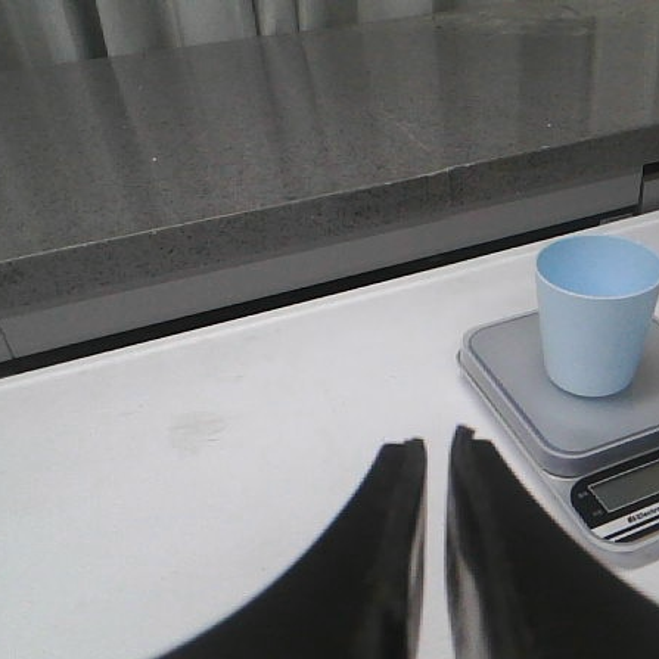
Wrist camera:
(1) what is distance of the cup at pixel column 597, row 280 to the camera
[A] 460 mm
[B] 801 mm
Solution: [A]
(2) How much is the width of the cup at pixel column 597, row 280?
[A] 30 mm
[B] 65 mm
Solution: [B]
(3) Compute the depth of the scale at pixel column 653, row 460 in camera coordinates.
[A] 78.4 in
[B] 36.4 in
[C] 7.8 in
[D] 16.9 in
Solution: [D]
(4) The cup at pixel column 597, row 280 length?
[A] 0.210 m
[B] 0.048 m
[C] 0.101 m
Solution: [C]
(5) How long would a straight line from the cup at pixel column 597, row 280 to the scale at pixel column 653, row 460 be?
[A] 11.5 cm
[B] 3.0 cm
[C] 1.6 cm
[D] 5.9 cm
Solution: [A]
